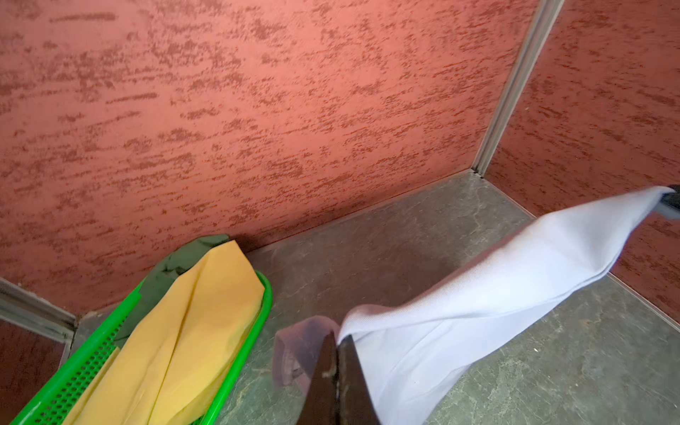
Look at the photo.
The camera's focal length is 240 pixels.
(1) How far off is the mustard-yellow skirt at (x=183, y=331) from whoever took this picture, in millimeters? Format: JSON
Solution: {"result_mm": 415}
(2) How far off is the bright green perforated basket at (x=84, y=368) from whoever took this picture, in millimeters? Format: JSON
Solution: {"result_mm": 388}
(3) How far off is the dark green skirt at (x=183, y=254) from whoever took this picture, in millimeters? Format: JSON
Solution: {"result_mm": 492}
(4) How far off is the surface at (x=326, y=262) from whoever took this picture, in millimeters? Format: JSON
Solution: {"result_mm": 593}
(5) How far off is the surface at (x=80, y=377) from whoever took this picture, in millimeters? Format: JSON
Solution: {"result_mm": 381}
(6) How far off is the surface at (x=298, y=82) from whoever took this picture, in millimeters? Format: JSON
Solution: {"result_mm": 420}
